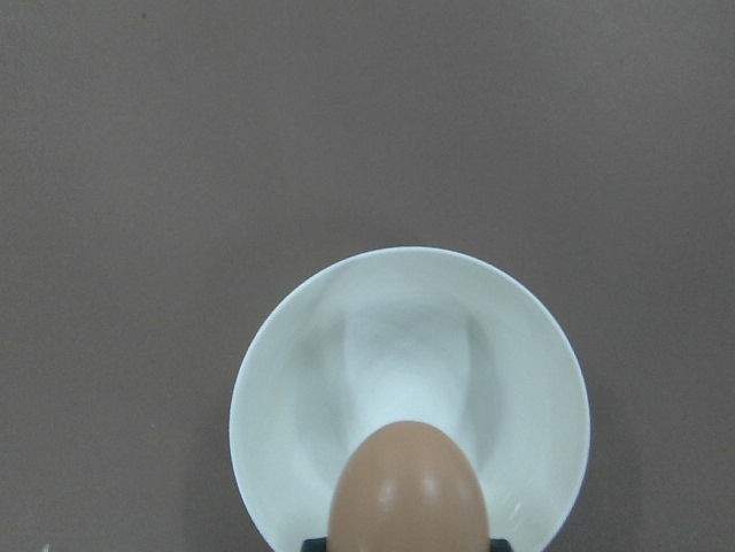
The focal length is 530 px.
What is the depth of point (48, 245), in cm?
22.2
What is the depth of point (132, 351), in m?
0.22
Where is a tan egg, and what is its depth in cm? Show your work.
Position in the image: (409, 493)
Endpoints: (337, 487), (479, 487)
Apparent size = 479 - 337 = 142 px
Physical size ≈ 4.2 cm
Distance = focal length * physical size / apparent size = 530 * 4.2 / 142 = 15.7 cm
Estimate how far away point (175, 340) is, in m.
0.22
